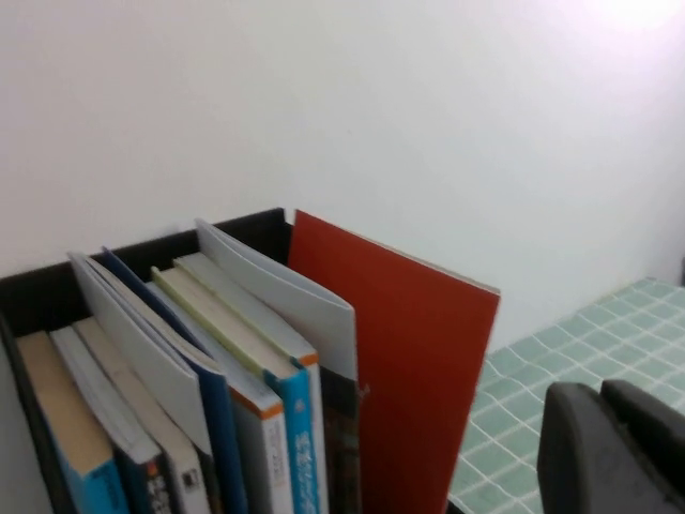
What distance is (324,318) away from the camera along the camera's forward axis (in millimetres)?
368

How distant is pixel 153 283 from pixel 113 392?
0.110 m

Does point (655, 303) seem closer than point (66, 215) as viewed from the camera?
No

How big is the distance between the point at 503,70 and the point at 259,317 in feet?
1.392

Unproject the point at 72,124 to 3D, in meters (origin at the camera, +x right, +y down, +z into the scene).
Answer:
(-0.188, -0.096, 0.454)

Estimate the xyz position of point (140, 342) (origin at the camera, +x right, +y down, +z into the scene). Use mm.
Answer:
(-111, 43, 355)

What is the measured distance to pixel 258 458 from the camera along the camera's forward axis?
1.096 ft

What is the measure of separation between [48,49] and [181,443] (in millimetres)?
275

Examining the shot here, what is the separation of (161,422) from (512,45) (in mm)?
524

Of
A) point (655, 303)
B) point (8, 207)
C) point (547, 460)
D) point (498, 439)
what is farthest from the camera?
point (655, 303)

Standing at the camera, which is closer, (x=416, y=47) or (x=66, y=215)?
(x=66, y=215)

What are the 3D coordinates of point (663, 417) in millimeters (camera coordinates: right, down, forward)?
(48, 23, 99)

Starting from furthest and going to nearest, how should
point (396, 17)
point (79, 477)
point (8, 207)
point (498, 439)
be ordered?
point (498, 439) → point (396, 17) → point (8, 207) → point (79, 477)

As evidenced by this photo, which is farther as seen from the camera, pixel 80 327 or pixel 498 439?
pixel 498 439

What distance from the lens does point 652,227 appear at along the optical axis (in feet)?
3.155

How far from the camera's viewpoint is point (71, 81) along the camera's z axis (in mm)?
445

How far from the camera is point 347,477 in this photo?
1.359 ft

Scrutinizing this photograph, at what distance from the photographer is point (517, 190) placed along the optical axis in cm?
75.7

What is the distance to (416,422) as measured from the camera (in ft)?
1.503

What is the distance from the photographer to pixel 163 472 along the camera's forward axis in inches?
13.10

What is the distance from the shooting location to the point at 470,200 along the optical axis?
715 mm

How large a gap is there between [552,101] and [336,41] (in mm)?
307

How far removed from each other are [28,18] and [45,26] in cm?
1.1
